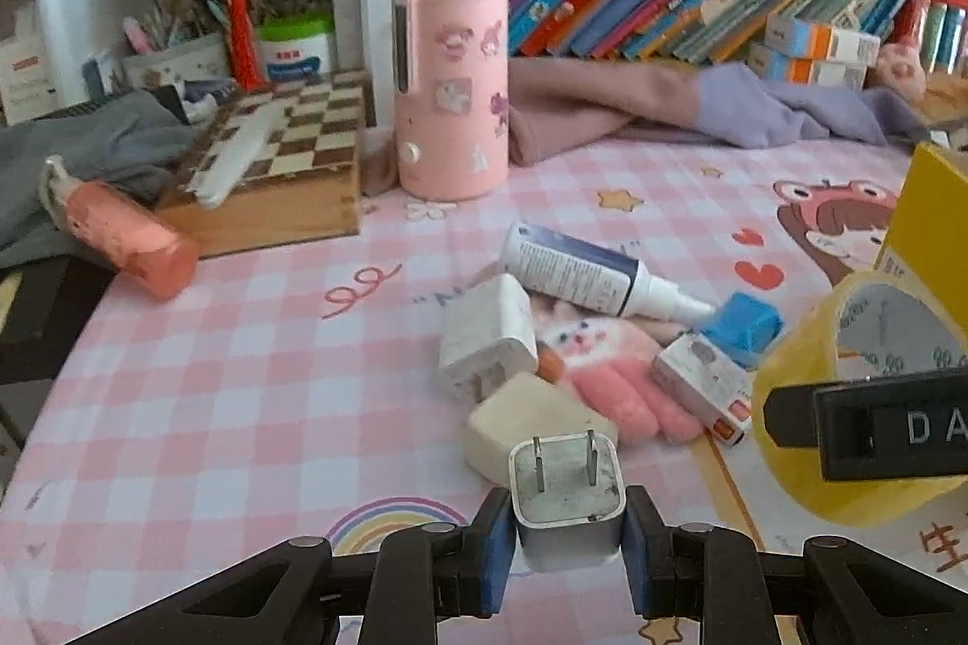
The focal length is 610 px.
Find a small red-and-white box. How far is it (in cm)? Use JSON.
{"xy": [704, 386], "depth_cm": 27.6}
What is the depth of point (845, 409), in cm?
11.0
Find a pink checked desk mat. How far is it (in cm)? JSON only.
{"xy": [245, 378], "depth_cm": 28.8}
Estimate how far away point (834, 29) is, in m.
0.582
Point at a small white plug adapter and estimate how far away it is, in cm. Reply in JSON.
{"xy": [568, 496], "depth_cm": 13.1}
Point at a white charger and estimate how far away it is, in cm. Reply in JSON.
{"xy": [485, 337], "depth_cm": 27.1}
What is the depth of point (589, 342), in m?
0.304
